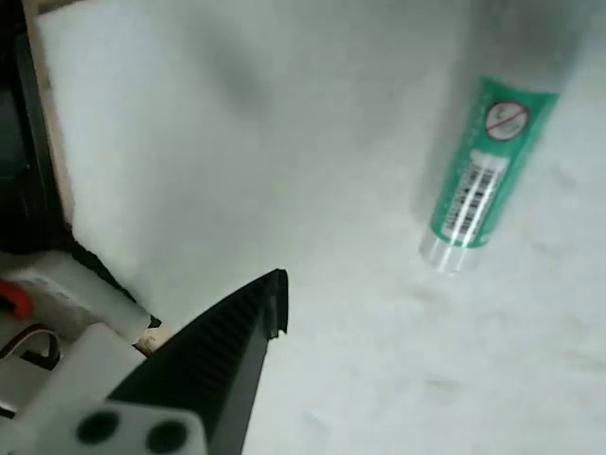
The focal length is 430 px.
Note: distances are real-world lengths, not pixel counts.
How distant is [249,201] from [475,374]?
0.418 feet

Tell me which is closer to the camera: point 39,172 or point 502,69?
point 502,69

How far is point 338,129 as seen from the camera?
0.461ft

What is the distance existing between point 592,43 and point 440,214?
0.06 metres

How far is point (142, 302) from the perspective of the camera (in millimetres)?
217

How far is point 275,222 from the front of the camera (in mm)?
169

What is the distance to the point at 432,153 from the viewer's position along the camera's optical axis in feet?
0.45

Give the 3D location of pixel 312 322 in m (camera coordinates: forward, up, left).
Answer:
(0.198, -0.044, 0.000)

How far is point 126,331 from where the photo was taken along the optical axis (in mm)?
212

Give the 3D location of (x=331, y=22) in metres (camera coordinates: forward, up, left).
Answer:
(0.123, 0.059, -0.006)

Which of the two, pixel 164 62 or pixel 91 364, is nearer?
pixel 164 62

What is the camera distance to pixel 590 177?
131mm

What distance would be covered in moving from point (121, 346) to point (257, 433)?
0.362 feet

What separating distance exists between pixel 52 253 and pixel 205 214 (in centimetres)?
8.8

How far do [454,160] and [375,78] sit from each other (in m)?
0.04

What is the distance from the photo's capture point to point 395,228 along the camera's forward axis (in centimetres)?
15.8

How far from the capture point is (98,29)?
138 millimetres

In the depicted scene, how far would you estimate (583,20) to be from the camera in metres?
0.11

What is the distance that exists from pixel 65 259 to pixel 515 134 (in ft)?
0.65

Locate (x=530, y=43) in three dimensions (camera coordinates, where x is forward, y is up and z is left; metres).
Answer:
(0.114, 0.049, -0.058)

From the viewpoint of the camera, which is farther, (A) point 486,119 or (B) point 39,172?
(B) point 39,172
